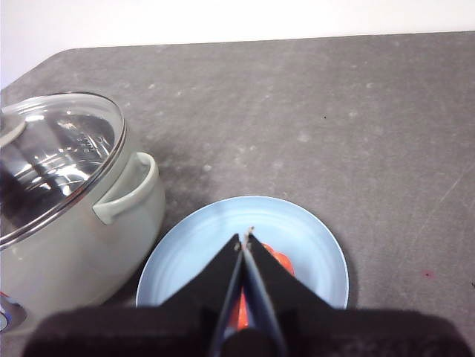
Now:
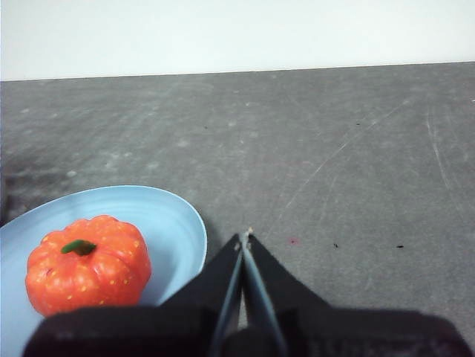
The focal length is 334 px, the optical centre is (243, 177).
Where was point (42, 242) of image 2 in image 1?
hidden
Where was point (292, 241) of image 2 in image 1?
[427, 274]
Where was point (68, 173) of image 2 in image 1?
[204, 167]
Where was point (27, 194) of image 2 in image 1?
[176, 188]
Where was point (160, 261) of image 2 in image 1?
[300, 276]
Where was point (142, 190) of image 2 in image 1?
[277, 201]
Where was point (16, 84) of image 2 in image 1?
[135, 50]
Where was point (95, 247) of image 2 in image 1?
hidden
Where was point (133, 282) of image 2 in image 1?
hidden
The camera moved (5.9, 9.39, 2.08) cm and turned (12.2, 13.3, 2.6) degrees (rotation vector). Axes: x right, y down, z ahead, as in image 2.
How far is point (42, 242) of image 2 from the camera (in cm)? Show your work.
Match in image 1: hidden, so can't triangulate
Depth by eye ≈ 23.6 cm
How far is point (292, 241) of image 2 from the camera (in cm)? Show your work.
Match in image 1: (427, 274)
Lens distortion: small
With the camera's turn undone = (427, 274) rotated by (-12.2, -13.3, -2.6) degrees = (352, 337)
Disparity in y = 337 - 241 = 96 px
Pixels from centre = 337 - 177 = 160 px
Depth = (focal length * move down - pixels from centre * move ahead) / disparity = (334 * 9.39 - 160 * 2.08) / 96 = (3136.26 - 332.8) / 96 = 2803.46 / 96 = 29.2 cm
